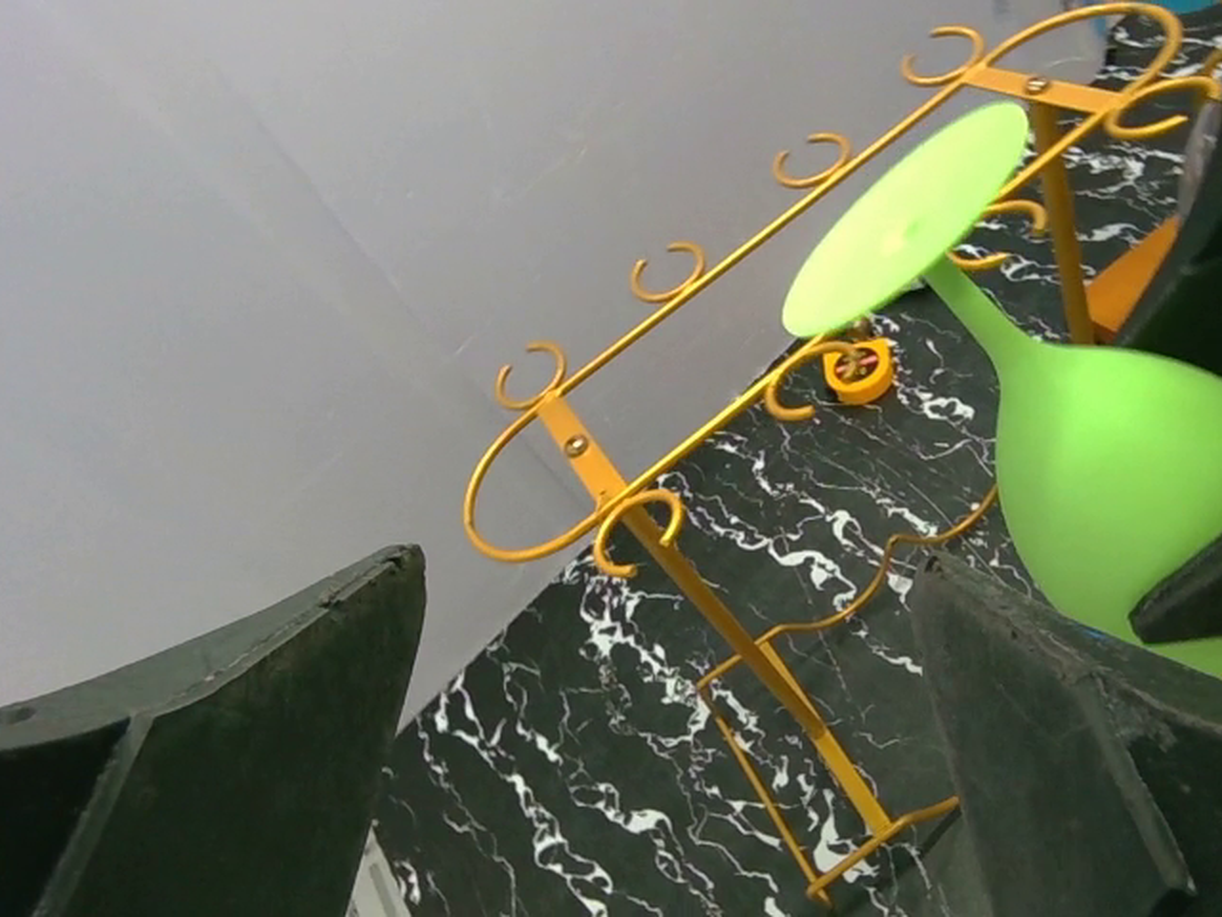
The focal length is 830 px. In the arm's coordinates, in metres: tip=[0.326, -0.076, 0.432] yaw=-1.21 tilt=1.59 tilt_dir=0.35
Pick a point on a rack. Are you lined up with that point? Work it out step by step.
Rack: pixel (623, 497)
Where the gripper would land if lowered straight down: below the image
Offset right in the image ≈ -0.055 m
Offset up in the image ≈ 0.095 m
Image right, in the arm's axes = (cos(yaw), sin(yaw)) = (cos(-1.21), sin(-1.21)) = (0.353, -0.936)
Image up, in the arm's axes = (-sin(yaw), cos(yaw)) = (0.936, 0.353)
Move = offset right × image right + offset up × image up = -0.055 × (0.353, -0.936) + 0.095 × (0.936, 0.353) = (0.070, 0.085) m
Goal = tip + move = (0.326, -0.076) + (0.070, 0.085) = (0.396, 0.009) m
Length of the move = √(0.070² + 0.085²) = 0.110 m
Lined up (within 0.02 m)? 0.110 ≥ 0.02, so no
